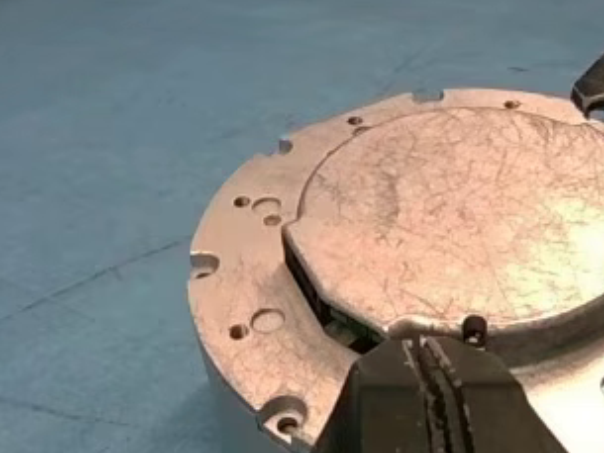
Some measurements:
> Which one is closer up, the spot at column 141, row 301 or the spot at column 470, row 301?
The spot at column 470, row 301.
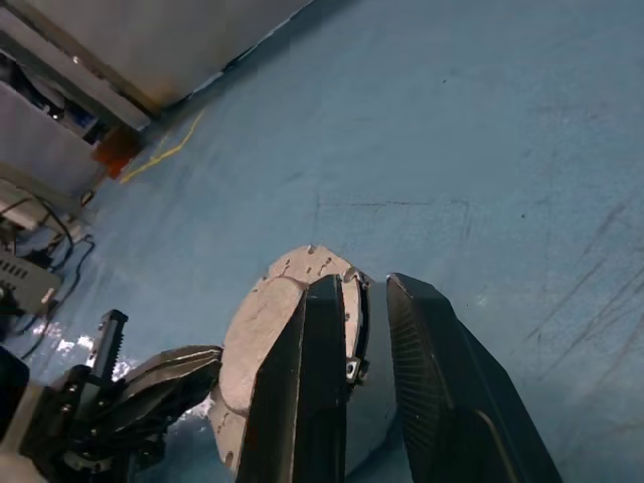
> Which one is closer up, the spot at column 301, row 354 or the spot at column 261, row 119?
The spot at column 301, row 354.
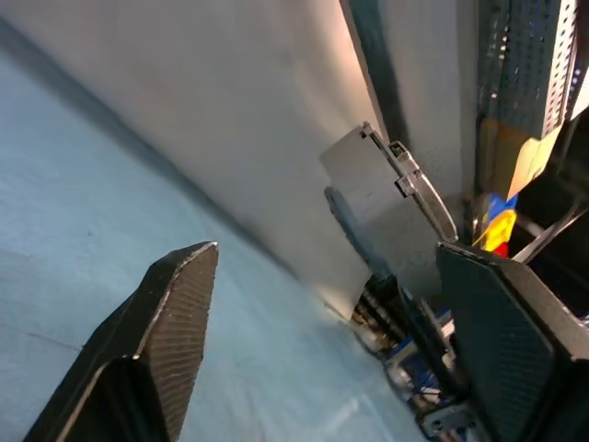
> Which one is closer up, the spot at column 173, row 285 or the spot at column 18, row 180?
The spot at column 173, row 285.
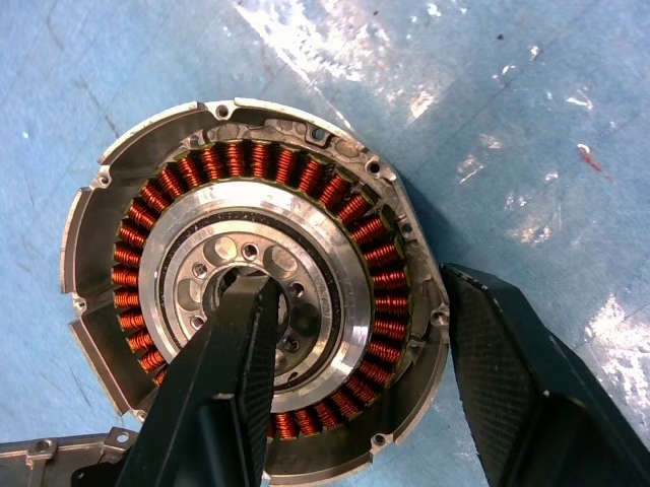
> Which one is closer up, the spot at column 166, row 339 or the spot at column 246, row 424?
The spot at column 246, row 424.
